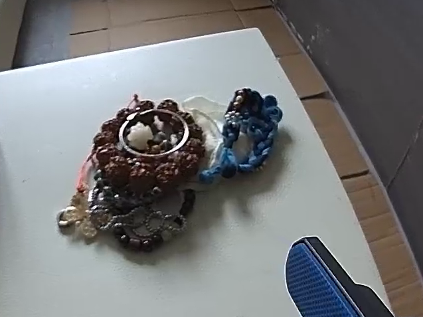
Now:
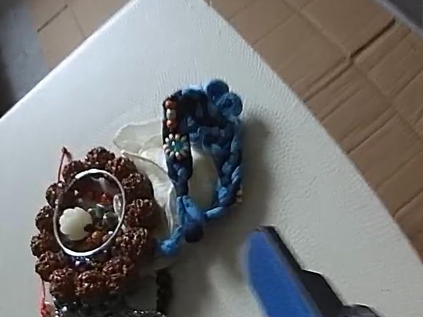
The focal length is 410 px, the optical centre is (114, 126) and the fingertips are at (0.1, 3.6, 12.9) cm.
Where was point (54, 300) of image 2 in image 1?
[97, 181]
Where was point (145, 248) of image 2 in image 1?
[192, 167]
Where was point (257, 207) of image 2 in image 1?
[271, 177]
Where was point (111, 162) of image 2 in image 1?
[179, 112]
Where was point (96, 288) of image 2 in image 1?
[149, 175]
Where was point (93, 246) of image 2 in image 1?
[151, 153]
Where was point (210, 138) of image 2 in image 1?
[255, 125]
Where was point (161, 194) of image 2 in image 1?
[210, 143]
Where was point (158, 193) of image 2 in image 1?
[208, 141]
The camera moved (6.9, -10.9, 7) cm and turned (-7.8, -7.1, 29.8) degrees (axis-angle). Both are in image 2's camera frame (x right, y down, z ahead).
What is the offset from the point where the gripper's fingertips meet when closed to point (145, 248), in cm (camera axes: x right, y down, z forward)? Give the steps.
Same point in image 1: (192, 167)
Lens distortion: small
With the camera's turn undone = (192, 167) rotated by (7.8, 7.1, -29.8) degrees = (240, 55)
Shift in y = 55 - 248 = -193 px
Pixels from centre = 55 - 126 = -71 px
Depth = (focal length * move down - pixels from centre * move ahead) / shift = (410 * (-10.9) - (-71) * 7) / (-193) = (-4469 - (-497)) / (-193) = -3972 / (-193) = 20.6 cm
Right of the camera ≈ 1.6 cm
Down from the camera ≈ 6.4 cm
From the fingertips = (right, down, depth) - fingertips = (1.6, 6.4, 20.6) - (0.1, 3.6, 12.9) = (1.5, 2.8, 7.7) cm
Between the fingers? no
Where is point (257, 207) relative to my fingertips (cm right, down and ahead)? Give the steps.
Same point in image 1: (271, 177)
Lens distortion: large, but it has little effect on this depth
With the camera's turn undone = (271, 177) rotated by (7.8, 7.1, -29.8) degrees = (322, 21)
Shift in y = 21 - 207 = -186 px
Pixels from centre = 21 - 126 = -105 px
Depth = (focal length * move down - pixels from centre * move ahead) / shift = (410 * (-10.9) - (-105) * 7) / (-186) = (-4469 - (-735)) / (-186) = -3734 / (-186) = 20.1 cm
Right of the camera ≈ 7.4 cm
Down from the camera ≈ 4.2 cm
From the fingertips = (right, down, depth) - fingertips = (7.4, 4.2, 20.1) - (0.1, 3.6, 12.9) = (7.3, 0.6, 7.2) cm
Between the fingers? no
